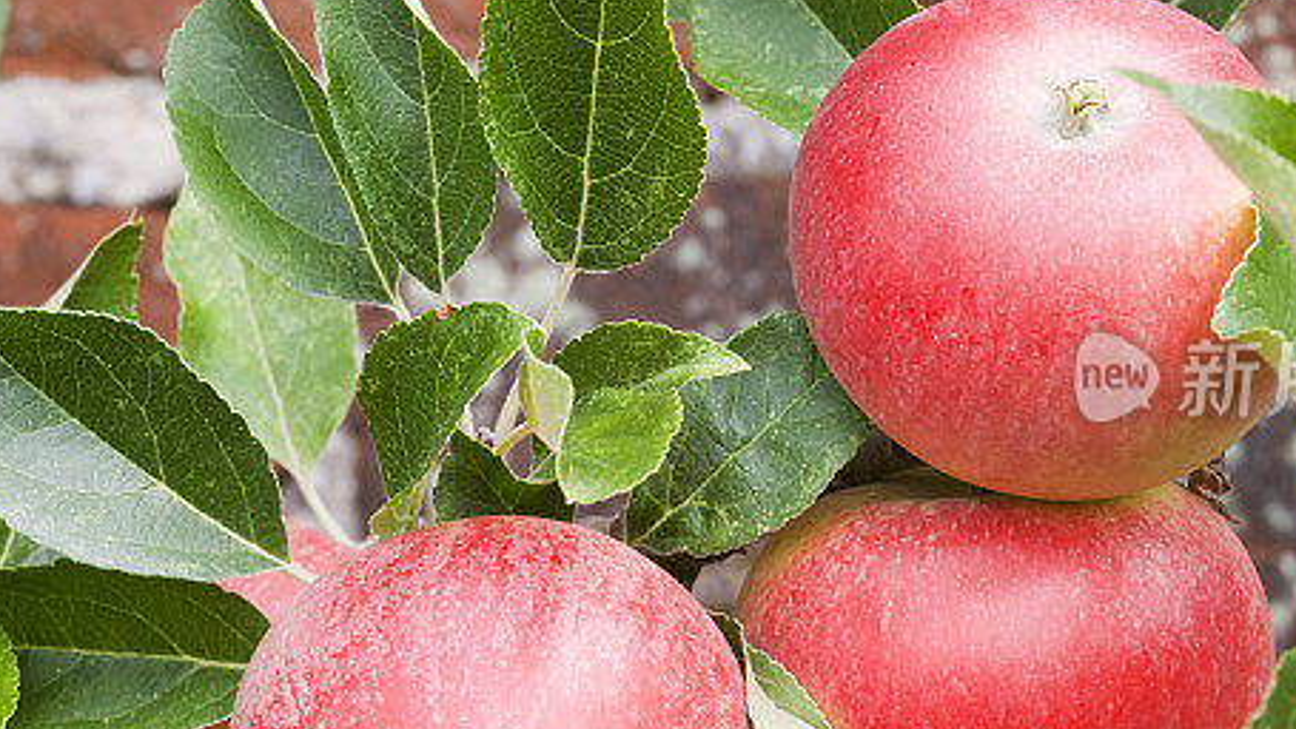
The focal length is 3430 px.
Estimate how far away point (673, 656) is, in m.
0.484
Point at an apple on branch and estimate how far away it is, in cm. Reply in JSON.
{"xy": [1021, 662], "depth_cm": 49.3}
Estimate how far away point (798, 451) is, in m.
0.517
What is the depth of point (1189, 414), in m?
0.477
